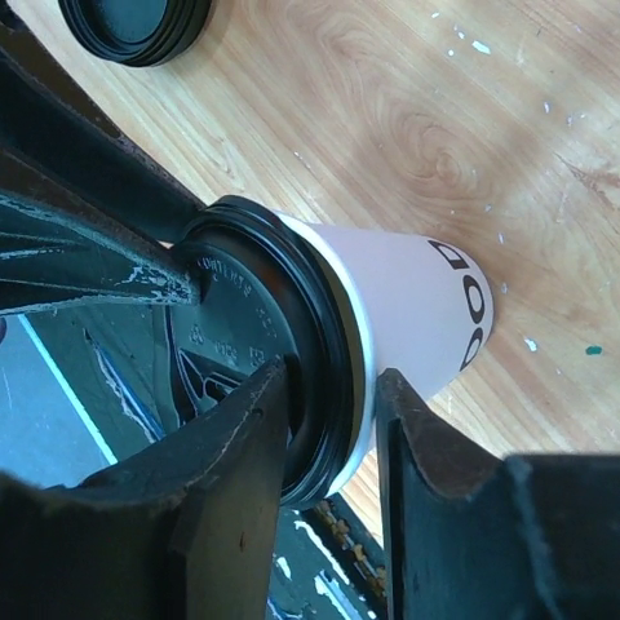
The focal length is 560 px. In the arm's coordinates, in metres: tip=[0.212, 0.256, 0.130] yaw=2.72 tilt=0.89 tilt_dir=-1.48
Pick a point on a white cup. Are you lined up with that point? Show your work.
White cup: at (413, 293)
Where the gripper would land if lowered vertically: (331, 374)
Gap right in the picture ≈ 0.006 m
Gap up in the picture ≈ 0.018 m
Picture right, in the arm's axes = (cos(yaw), sin(yaw)) = (cos(2.72), sin(2.72)) = (-0.912, 0.409)
Picture up, in the arm's axes = (-sin(yaw), cos(yaw)) = (-0.409, -0.912)
Move = gap right × picture right + gap up × picture up = 0.006 × (-0.912, 0.409) + 0.018 × (-0.409, -0.912) = (-0.013, -0.014) m
New position = tip + move = (0.212, 0.256) + (-0.013, -0.014) = (0.199, 0.242) m
Length of the move = √((-0.013)² + (-0.014)²) = 0.019 m
Lined up (within 0.02 m)? 0.019 < 0.02, so yes
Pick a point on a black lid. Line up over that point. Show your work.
Black lid: at (132, 32)
Where the gripper would land if lowered vertically: (331, 374)
Gap right in the picture ≈ -0.196 m
Gap up in the picture ≈ 0.150 m
Picture right, in the arm's axes = (cos(yaw), sin(yaw)) = (cos(2.72), sin(2.72)) = (-0.912, 0.409)
Picture up, in the arm's axes = (-sin(yaw), cos(yaw)) = (-0.409, -0.912)
Move = gap right × picture right + gap up × picture up = -0.196 × (-0.912, 0.409) + 0.150 × (-0.409, -0.912) = (0.117, -0.217) m
New position = tip + move = (0.212, 0.256) + (0.117, -0.217) = (0.329, 0.039) m
Length of the move = √(0.117² + (-0.217)²) = 0.247 m
Lined up before moving (within 0.02 m)? 0.247 ≥ 0.02, so no
